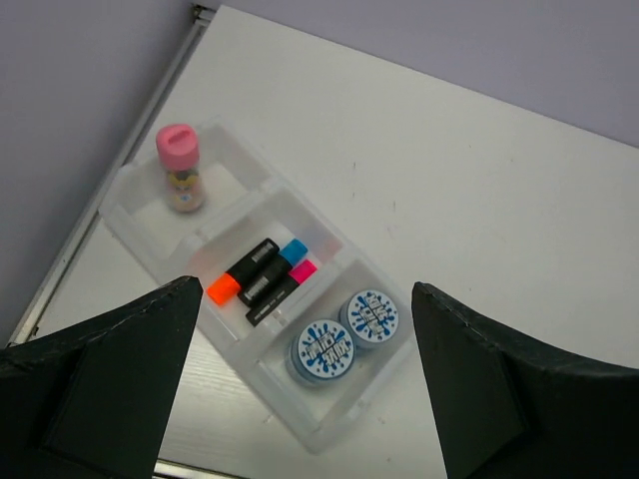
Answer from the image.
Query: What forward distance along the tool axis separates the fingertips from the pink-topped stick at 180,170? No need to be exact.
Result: 25 cm ahead.
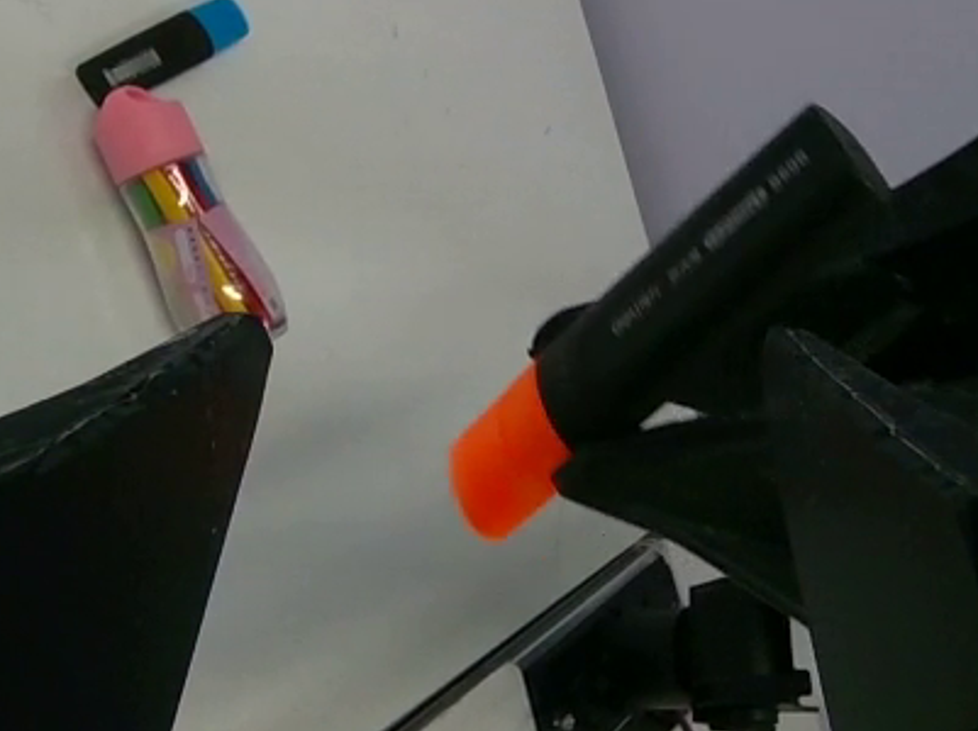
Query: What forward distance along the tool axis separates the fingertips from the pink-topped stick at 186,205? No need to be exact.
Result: 20 cm ahead.
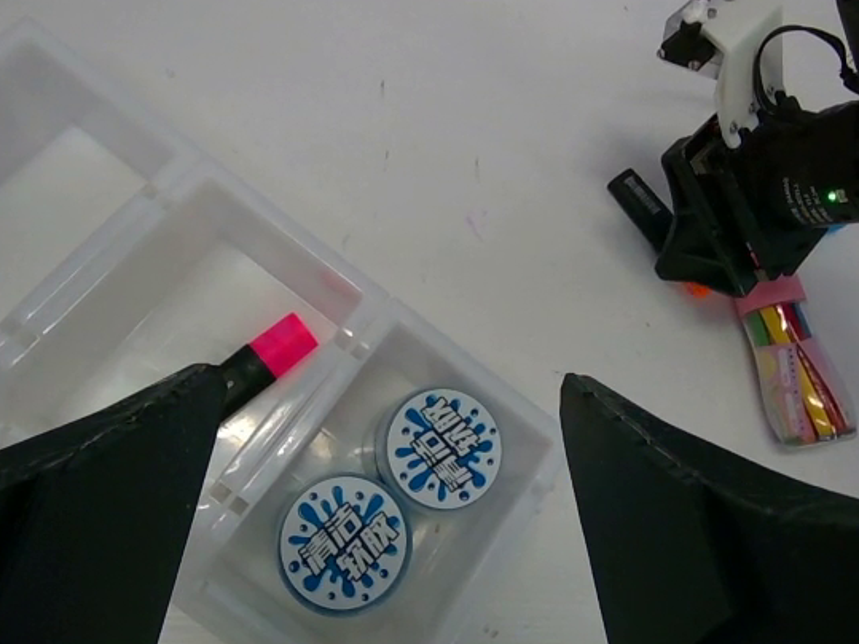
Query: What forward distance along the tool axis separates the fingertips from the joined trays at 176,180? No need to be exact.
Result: 17 cm ahead.
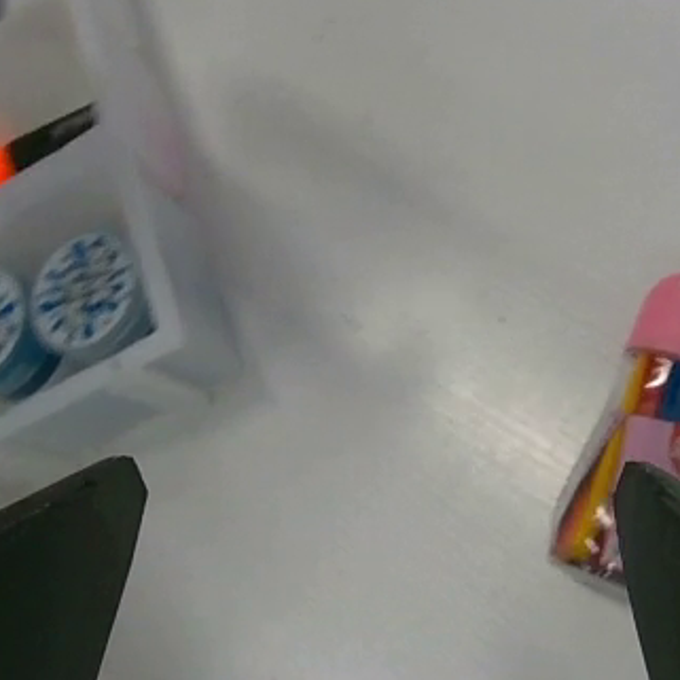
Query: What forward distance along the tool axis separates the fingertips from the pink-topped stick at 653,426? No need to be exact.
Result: 11 cm ahead.
